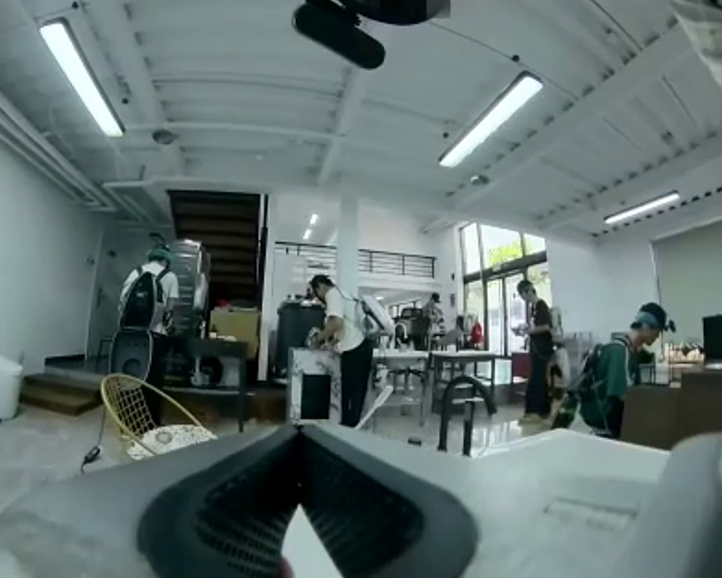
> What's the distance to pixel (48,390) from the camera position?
1553mm.
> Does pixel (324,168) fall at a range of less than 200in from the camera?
Yes.
